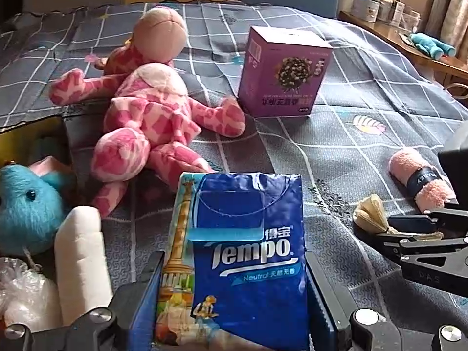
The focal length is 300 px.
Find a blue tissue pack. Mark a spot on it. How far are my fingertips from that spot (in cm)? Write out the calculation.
Where the fingertips would meet: pixel (231, 256), depth ≈ 13.1 cm
Blue tissue pack: pixel (233, 295), depth ≈ 9.1 cm
Ahead = object depth - fingertip depth = 9.1 - 13.1 = -4.0 cm
Right of the fingertips ≈ 0.1 cm
Down from the fingertips ≈ 0.2 cm
Straight-line distance = √(ahead² + right² + down²) = √((-4.0)² + 0.1² + 0.2²) = 4.0 cm
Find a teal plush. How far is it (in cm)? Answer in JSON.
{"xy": [26, 215], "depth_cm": 18.3}
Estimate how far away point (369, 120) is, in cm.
46.2
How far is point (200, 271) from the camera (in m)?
0.10
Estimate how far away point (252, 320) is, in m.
0.09
